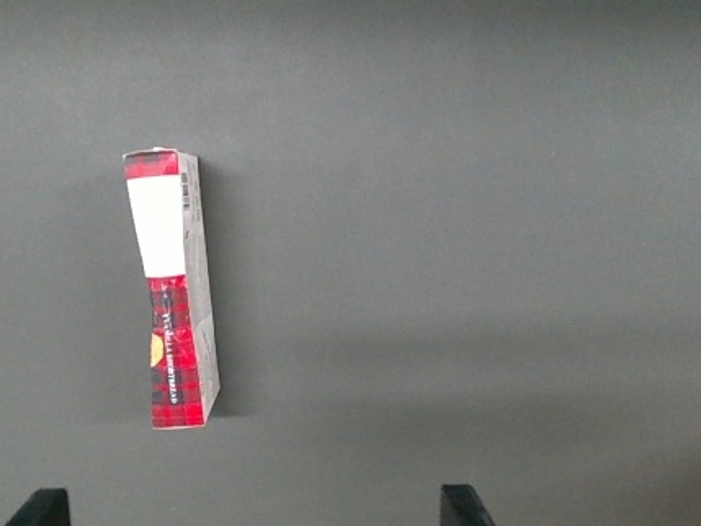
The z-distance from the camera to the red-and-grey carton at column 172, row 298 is 47.1 centimeters.
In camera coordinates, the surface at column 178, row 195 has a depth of 43.1 centimeters.
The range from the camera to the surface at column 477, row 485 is 60.9 centimeters.
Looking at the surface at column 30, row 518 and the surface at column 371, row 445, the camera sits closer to the surface at column 30, row 518.
